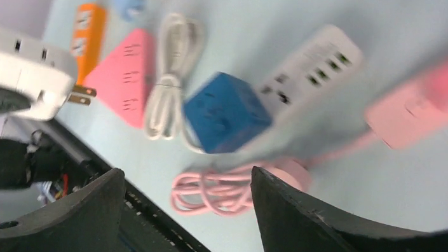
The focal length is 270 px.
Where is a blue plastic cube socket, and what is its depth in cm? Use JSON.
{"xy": [226, 114], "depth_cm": 25.2}
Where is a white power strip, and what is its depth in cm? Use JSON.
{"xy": [325, 62], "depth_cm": 26.2}
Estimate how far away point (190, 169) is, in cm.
38.5
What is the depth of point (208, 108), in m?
0.263
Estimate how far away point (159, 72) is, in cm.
38.5
